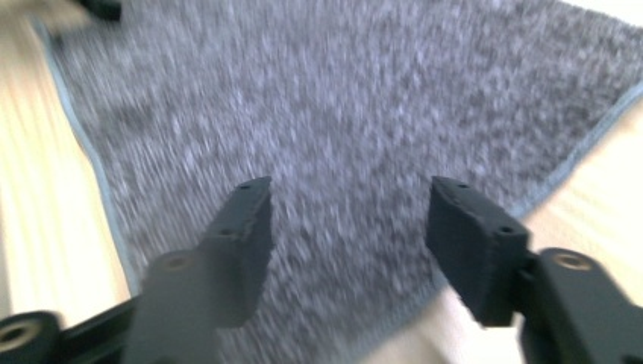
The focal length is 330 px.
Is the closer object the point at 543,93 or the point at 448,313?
the point at 448,313

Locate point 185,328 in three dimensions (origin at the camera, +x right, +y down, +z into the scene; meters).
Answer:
(-0.020, 0.021, 0.048)

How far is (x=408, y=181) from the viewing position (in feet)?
0.461

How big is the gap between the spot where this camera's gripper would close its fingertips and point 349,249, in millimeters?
24

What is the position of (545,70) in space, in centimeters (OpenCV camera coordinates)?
(11.7, -5.8, 17.1)

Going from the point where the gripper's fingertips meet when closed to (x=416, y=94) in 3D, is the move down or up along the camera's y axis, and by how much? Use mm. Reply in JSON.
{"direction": "up", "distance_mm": 51}

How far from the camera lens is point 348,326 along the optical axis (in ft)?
0.363

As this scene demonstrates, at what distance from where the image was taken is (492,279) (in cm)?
6.9

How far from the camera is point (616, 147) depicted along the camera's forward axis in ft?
0.460

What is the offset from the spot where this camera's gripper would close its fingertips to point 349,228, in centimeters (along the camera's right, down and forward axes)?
(0.2, 1.2, 1.8)

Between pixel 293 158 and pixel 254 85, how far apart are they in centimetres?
5.9

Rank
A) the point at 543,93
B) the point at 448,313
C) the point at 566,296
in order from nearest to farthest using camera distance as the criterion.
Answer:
the point at 566,296, the point at 448,313, the point at 543,93

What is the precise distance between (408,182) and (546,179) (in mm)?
56

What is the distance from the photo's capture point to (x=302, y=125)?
164 millimetres

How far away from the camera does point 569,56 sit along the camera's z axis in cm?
17.5

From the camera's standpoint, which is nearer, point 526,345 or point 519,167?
point 526,345

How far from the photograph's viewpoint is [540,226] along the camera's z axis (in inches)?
4.88

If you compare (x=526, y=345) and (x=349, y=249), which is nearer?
(x=526, y=345)

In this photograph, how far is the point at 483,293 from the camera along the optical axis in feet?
0.235

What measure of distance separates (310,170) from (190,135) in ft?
0.218

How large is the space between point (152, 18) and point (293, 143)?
0.166 metres

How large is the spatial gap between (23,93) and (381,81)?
217mm

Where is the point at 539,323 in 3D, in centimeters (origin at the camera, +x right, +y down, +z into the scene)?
(4.1, 2.7, 6.2)

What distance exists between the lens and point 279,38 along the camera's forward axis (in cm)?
20.5

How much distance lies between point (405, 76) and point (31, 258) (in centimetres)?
19.3

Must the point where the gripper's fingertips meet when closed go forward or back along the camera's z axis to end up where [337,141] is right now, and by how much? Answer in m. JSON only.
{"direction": "forward", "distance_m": 0.044}

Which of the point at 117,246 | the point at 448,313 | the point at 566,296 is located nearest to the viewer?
the point at 566,296
